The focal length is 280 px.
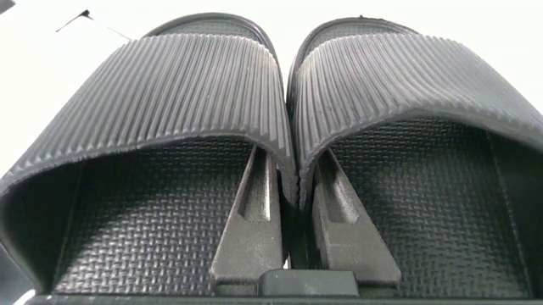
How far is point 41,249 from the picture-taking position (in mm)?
105

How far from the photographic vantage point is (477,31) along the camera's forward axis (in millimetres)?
449

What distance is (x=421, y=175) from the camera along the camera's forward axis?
0.417 feet

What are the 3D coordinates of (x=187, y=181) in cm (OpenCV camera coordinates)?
(-3.9, 1.4, 13.1)

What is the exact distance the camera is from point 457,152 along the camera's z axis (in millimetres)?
125

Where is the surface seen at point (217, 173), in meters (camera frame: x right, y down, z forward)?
(-0.025, 0.010, 0.133)

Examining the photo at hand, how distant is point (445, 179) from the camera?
12.5 centimetres

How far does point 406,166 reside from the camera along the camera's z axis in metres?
0.129

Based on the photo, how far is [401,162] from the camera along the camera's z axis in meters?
0.128

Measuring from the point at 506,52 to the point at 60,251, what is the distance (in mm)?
574

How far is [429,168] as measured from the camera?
128 mm
